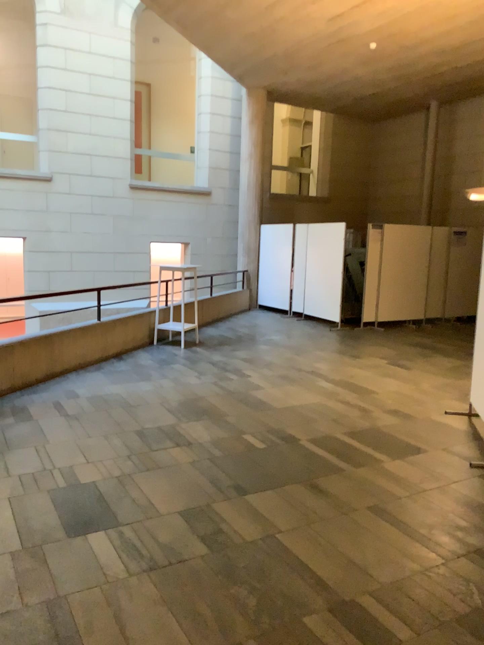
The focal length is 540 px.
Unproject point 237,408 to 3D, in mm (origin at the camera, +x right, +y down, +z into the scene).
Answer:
(-37, 860, 4969)

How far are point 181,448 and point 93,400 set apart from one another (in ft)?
4.44

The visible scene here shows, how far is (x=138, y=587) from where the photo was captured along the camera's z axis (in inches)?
95.0

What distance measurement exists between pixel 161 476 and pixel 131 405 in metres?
1.47

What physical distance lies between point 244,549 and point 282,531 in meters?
0.27

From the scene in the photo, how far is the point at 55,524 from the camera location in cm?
290

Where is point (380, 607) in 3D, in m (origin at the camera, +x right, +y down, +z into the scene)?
(0.61, 1.27, 2.34)

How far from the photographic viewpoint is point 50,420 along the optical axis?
14.5ft

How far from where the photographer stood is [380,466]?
3793mm

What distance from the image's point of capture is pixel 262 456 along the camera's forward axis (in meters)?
3.92

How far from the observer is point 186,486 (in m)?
3.40

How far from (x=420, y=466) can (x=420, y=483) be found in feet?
0.95

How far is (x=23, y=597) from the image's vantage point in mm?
2314

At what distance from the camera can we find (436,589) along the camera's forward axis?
8.09ft

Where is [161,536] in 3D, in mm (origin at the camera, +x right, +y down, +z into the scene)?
(-418, 1163, 2818)

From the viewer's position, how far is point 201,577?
250cm
